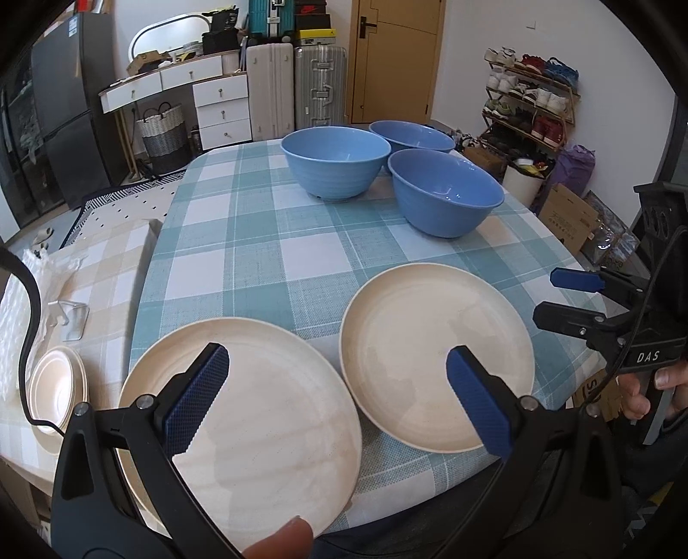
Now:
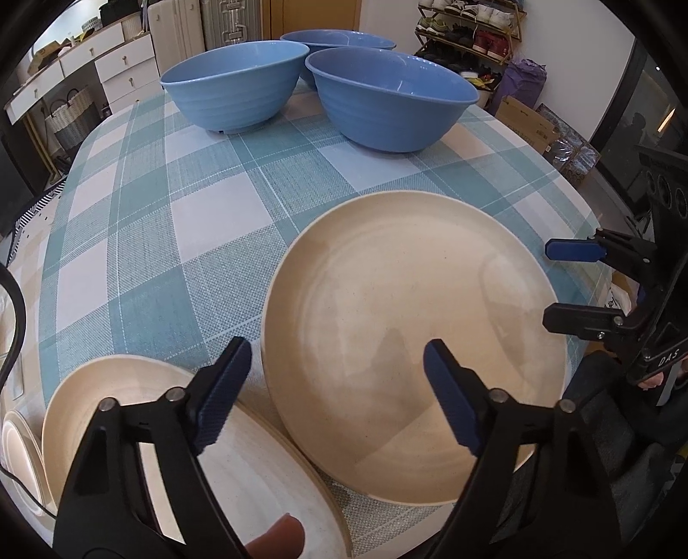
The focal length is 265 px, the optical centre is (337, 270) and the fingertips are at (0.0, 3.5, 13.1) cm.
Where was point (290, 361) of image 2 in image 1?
[352, 349]
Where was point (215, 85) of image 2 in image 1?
[322, 166]
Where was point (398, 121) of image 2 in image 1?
[442, 217]
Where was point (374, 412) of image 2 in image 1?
[398, 391]
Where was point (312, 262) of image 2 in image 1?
[375, 296]
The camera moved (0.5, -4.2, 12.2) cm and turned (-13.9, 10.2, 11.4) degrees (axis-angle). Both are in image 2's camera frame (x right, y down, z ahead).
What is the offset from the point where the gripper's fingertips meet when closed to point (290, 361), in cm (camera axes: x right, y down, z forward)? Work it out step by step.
Same point in image 1: (352, 349)
Lens distortion: small
Corrected for the turn = (352, 349) rotated by (13.9, -10.2, -11.4) degrees = (314, 283)
Parallax in y = 283 − 361 = -78 px
Pixels from centre = 283 − 270 = 13 px
Depth = (focal length × move down − pixels from centre × move ahead) ÷ parallax = (265 × (-4.2) − 13 × 12.2) ÷ (-78) = (-1113 − 158.6) ÷ (-78) = -1271.6 ÷ (-78) = 16.3 cm
Right of the camera ≈ -3.1 cm
Down from the camera ≈ 5.9 cm
From the fingertips = (right, down, depth) − fingertips = (-3.1, 5.9, 16.3) − (0.0, 3.5, 13.1) = (-3.1, 2.4, 3.2) cm
Would closing now pinch that exact spot? no
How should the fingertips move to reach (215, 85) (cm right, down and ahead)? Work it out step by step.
Same point in image 1: (322, 166)
Lens distortion: too large to triangulate
Depth by eye ≈ 20.3 cm
Right of the camera ≈ -12.6 cm
Down from the camera ≈ -19.2 cm
From the fingertips = (right, down, depth) − fingertips = (-12.6, -19.2, 20.3) − (0.0, 3.5, 13.1) = (-12.6, -22.7, 7.2) cm
Would closing now pinch that exact spot? no
